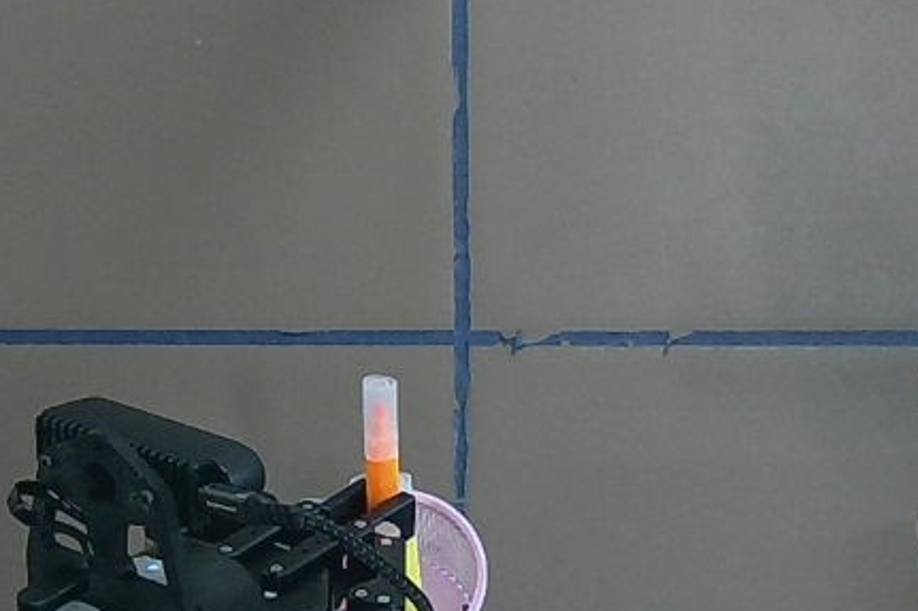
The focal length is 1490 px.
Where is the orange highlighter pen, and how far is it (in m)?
(382, 450), 0.667 m
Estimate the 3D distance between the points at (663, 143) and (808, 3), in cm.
14.8
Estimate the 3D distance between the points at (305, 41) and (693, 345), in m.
0.33
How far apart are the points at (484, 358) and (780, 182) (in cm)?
22.3
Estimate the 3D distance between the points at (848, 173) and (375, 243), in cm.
30.2
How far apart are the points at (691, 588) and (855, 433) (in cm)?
14.0
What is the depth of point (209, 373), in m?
0.89
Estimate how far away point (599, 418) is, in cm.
88.7
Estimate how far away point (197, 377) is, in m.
0.89
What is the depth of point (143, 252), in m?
0.92
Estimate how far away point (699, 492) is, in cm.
86.2
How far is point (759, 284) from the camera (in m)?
0.91
